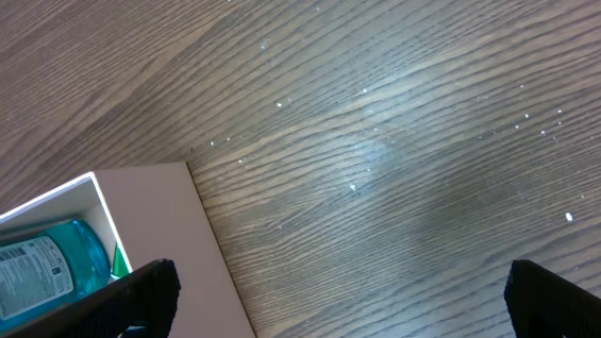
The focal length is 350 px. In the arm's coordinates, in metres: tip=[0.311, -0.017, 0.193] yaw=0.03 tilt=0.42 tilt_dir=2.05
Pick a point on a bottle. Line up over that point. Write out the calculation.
Bottle: at (55, 270)
Spot straight below the gripper: (384, 182)
Error right in the image ≈ -0.289 m
Error up in the image ≈ -0.084 m
Image right, in the arm's axes = (cos(yaw), sin(yaw)) = (cos(0.03), sin(0.03)) = (1.000, 0.030)
Image up, in the arm's axes = (-sin(yaw), cos(yaw)) = (-0.030, 1.000)
Move = error right · image right + error up · image up = -0.289 · (1.000, 0.030) + (-0.084) · (-0.030, 1.000) = (-0.286, -0.093) m
Target = tip + move = (0.311, -0.017) + (-0.286, -0.093) = (0.025, -0.110) m
Distance to move = √((-0.286)² + (-0.093)²) = 0.301 m
Lined up to begin with (within 0.02 m)? 0.301 ≥ 0.02, so no
